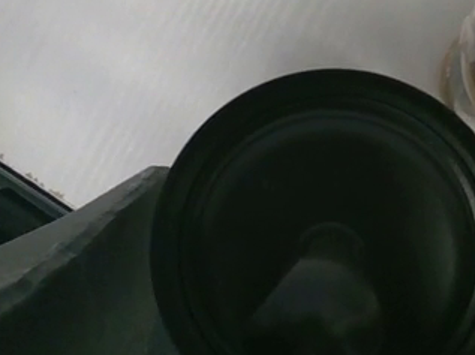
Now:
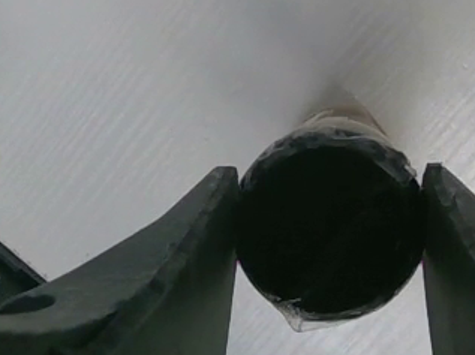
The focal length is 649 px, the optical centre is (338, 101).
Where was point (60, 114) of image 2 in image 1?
[182, 92]
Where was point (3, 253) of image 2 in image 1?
hidden
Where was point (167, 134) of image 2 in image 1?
hidden
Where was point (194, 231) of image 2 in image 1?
on the gripper
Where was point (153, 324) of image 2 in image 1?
on the gripper
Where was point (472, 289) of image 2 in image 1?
on the gripper
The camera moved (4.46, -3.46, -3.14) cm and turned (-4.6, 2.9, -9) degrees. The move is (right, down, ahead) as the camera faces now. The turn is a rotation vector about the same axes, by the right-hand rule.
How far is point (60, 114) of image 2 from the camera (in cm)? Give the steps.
Same point in image 1: (182, 92)
Lens distortion: small
Corrected for the turn = (182, 92) rotated by (4.6, -2.9, 9) degrees = (153, 12)
Shift in y = 12 - 114 = -102 px
Pixels from centre = 12 - 101 = -89 px
Depth = (focal length · move down - pixels from centre · move ahead) / shift = (649 · (-3.46) - (-89) · (-3.14)) / (-102) = (-2245.54 - 279.46) / (-102) = -2525 / (-102) = 24.8 cm
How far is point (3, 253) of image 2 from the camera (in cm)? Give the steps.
Same point in image 1: hidden, so can't triangulate
Depth by eye ≈ 25.2 cm
